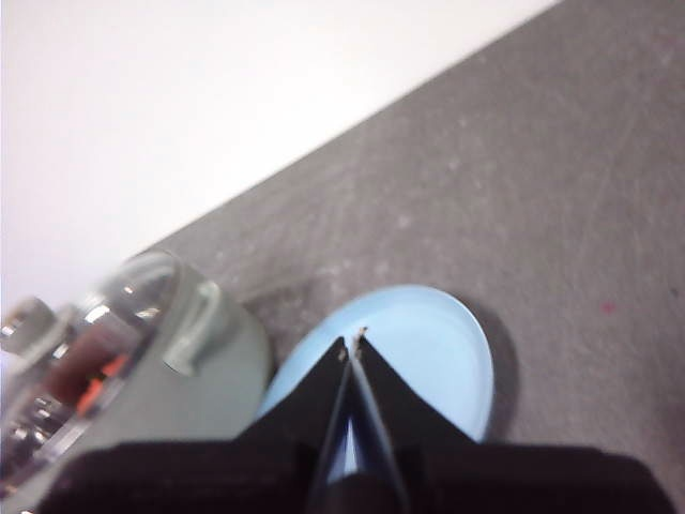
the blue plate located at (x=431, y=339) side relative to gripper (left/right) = right
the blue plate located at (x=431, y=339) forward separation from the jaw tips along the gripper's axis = 20.3 cm
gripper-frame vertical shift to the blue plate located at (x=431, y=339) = 12.0 cm down
